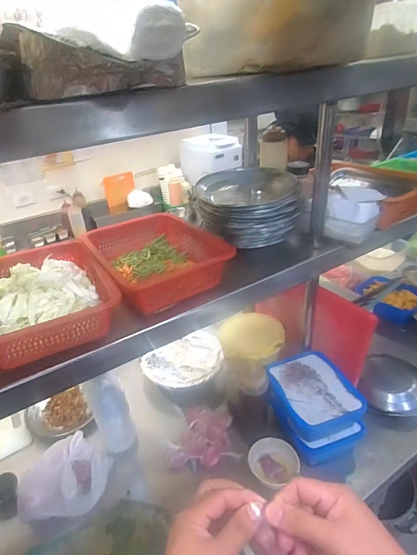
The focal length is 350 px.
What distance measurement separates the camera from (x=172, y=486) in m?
0.840

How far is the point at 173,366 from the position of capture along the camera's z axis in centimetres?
103.5

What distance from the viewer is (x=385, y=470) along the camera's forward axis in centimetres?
85.2

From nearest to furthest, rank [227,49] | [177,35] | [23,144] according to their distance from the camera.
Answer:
[177,35], [23,144], [227,49]

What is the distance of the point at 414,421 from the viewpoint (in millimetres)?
918

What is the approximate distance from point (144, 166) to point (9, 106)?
2.057 meters

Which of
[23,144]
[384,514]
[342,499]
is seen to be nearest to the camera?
[342,499]

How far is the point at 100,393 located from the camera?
2.581 feet

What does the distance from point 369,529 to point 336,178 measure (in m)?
0.927

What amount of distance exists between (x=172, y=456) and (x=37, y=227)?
67.32 inches

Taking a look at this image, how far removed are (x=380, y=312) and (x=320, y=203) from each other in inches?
25.22

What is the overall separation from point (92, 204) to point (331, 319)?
170.2 cm

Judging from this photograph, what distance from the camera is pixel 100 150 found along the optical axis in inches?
83.48

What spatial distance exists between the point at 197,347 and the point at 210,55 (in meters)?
0.796

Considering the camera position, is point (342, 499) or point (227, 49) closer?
point (342, 499)

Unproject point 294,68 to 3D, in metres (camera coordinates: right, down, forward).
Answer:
(0.123, -0.305, 0.510)

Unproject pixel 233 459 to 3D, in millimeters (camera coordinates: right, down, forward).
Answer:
(55, 426, 831)

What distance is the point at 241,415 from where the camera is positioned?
2.981 ft

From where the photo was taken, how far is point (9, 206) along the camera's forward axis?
1941mm

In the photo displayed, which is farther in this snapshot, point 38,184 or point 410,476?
point 38,184

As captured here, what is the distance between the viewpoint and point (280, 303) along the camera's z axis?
1.082 m

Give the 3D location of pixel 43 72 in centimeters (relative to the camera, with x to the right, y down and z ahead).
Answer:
(-17.2, -21.4, 34.7)

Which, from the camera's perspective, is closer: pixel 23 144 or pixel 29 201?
pixel 23 144
